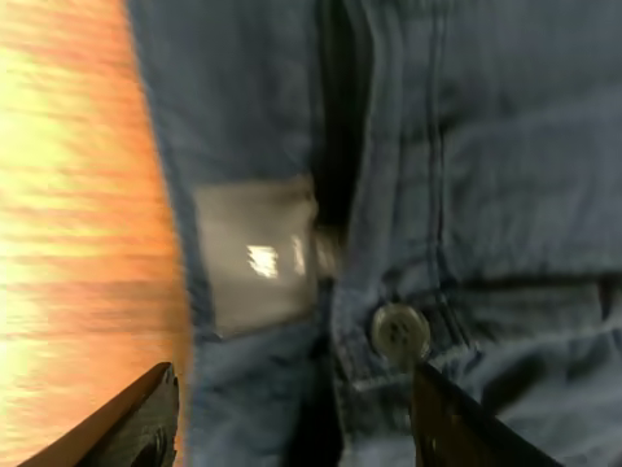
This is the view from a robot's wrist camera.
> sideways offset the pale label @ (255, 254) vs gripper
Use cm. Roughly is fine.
1cm to the left
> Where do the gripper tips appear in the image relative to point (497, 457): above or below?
above
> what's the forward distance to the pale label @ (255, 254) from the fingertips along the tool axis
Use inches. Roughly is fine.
1in
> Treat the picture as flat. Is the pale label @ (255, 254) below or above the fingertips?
above
